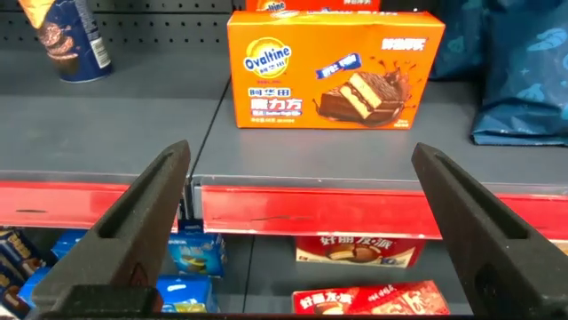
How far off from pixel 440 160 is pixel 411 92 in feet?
0.570

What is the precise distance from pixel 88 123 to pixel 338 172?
0.854 feet

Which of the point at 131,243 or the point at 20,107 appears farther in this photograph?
the point at 20,107

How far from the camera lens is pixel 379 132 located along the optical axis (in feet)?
0.922

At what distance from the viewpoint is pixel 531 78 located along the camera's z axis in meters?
0.256

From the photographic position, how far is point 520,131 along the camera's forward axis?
26.3 cm

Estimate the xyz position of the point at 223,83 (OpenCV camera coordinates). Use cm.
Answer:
(-7.6, -9.7, 36.8)

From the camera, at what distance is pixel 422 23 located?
0.226 meters

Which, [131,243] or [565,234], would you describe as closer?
[131,243]

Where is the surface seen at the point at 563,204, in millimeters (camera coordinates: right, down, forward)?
(227, 37, 234)

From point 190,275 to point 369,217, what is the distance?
1.118ft

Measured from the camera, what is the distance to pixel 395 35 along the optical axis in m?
0.230

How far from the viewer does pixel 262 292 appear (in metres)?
0.477

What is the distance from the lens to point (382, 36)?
9.06 inches

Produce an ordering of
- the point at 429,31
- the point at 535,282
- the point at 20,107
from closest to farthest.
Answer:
1. the point at 535,282
2. the point at 429,31
3. the point at 20,107

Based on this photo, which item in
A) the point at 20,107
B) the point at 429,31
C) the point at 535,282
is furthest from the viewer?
the point at 20,107

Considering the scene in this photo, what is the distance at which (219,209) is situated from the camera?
241 millimetres

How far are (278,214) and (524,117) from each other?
23.9 cm

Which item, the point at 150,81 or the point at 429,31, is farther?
the point at 150,81

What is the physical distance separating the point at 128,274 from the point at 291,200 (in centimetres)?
17.2

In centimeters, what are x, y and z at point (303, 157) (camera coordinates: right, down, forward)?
(1.8, -0.1, 25.0)

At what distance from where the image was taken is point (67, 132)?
0.286 metres

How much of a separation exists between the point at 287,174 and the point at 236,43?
114 millimetres
